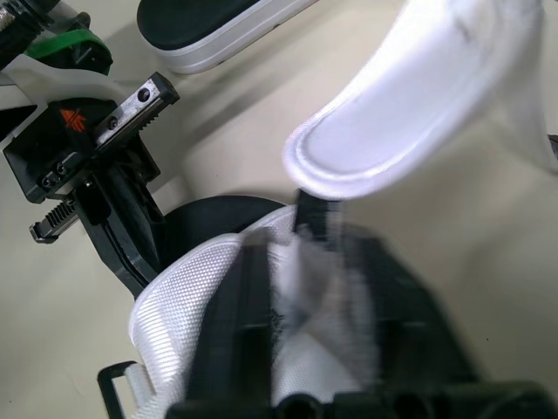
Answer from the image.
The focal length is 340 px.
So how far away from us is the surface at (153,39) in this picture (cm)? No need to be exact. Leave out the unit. 21
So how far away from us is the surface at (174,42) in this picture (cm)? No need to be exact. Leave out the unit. 20
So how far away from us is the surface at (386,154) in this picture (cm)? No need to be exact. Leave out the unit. 9
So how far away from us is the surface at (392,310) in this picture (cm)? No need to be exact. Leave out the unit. 7
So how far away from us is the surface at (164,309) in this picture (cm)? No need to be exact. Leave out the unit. 12
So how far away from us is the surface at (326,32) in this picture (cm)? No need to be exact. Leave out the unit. 20
